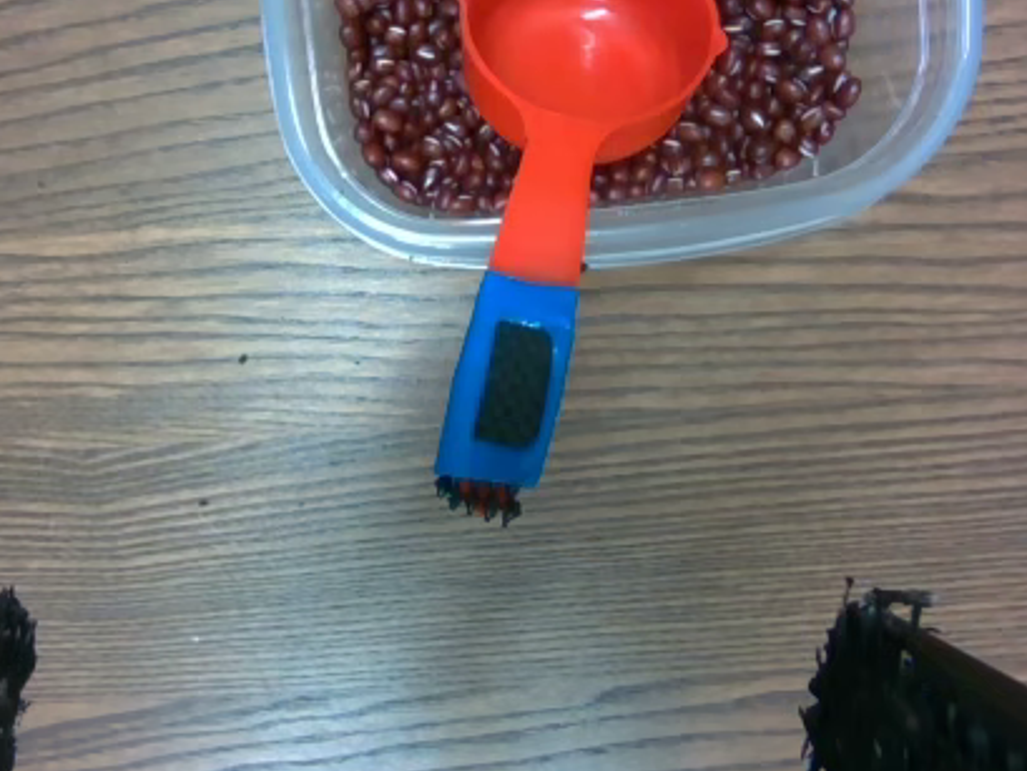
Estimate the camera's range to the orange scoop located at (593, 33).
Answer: 8.9 inches from the camera.
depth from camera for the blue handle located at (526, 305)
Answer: The blue handle located at (526, 305) sits about 7.0 inches away.
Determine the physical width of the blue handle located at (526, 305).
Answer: Approximately 0.9 inches.
